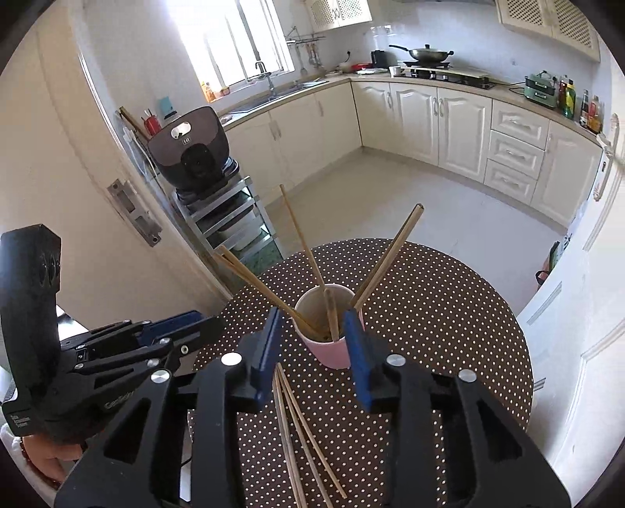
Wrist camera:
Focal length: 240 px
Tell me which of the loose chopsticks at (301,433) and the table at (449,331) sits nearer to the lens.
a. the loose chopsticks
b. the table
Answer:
a
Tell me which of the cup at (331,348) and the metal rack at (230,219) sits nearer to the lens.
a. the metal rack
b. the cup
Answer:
b
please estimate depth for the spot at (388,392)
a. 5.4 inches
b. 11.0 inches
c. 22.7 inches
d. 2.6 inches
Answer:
d
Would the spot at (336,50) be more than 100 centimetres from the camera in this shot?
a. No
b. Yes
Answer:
b
